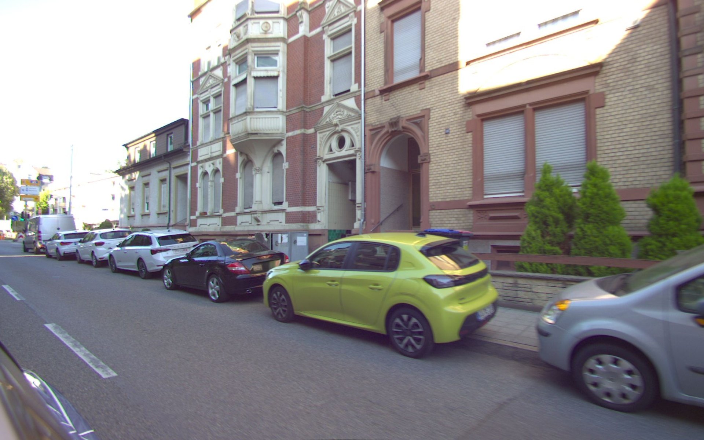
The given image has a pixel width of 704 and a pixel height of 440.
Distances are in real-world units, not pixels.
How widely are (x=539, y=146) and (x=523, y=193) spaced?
45.1 inches

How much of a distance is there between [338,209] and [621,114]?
29.7 ft

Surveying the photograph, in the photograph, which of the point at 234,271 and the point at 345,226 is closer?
the point at 234,271

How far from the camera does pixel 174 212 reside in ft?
72.4

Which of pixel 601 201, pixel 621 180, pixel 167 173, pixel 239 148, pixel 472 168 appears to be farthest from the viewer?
pixel 167 173

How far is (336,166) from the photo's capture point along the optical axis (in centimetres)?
1409

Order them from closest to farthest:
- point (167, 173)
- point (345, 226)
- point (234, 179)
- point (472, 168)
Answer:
point (472, 168)
point (345, 226)
point (234, 179)
point (167, 173)

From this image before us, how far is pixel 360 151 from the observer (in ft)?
40.2

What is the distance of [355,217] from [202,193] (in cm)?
971

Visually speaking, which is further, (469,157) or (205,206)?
(205,206)

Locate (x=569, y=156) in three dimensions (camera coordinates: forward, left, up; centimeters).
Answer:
(837, -511, 138)

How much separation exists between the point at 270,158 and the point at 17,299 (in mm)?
9542

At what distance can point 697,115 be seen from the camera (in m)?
6.64

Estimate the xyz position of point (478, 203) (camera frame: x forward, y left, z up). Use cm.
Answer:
(939, -339, 38)

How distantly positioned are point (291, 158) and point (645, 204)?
10.9 metres

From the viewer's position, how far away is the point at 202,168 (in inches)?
770

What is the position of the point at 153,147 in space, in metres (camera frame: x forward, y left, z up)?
(26.18, 13.84, 4.92)

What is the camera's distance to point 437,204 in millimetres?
10272

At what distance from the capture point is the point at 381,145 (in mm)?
11903

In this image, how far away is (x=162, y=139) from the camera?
24.1 metres

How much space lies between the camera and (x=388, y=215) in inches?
491

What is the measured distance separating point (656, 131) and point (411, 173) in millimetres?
7207
